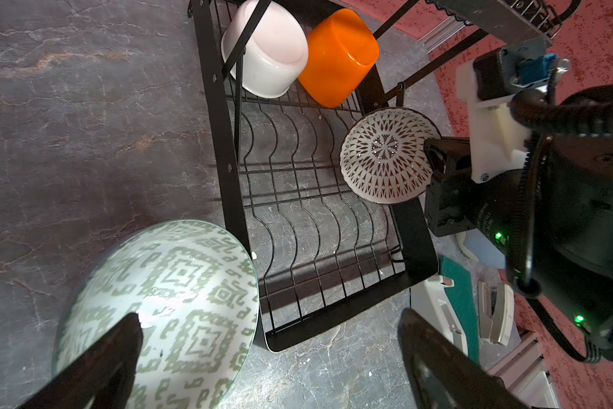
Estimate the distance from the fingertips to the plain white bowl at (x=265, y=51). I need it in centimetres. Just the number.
27.4
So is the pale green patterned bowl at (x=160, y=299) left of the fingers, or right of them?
left
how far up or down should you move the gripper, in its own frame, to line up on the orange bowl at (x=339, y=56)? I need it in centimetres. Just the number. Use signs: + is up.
6.8
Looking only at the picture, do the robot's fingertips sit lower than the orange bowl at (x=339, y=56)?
yes
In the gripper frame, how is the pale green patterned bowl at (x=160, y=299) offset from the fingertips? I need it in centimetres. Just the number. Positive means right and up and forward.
(-7.3, -6.0, 6.2)
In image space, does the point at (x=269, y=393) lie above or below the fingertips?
below
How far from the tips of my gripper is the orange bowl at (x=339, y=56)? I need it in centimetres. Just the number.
32.1
